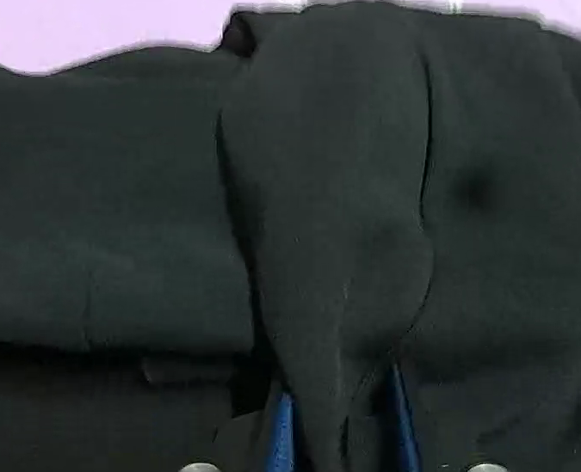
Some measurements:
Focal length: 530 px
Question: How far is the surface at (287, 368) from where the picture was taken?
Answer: around 12.0 centimetres

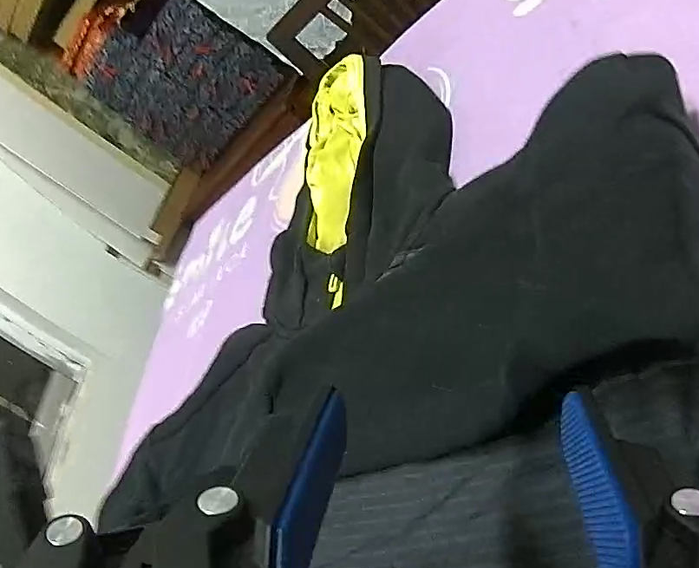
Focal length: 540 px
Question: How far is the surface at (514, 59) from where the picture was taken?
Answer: around 34.2 centimetres

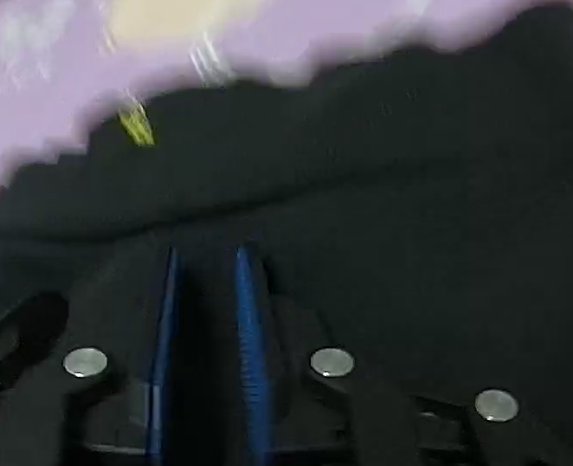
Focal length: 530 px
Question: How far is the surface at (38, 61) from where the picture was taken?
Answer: around 39.3 centimetres

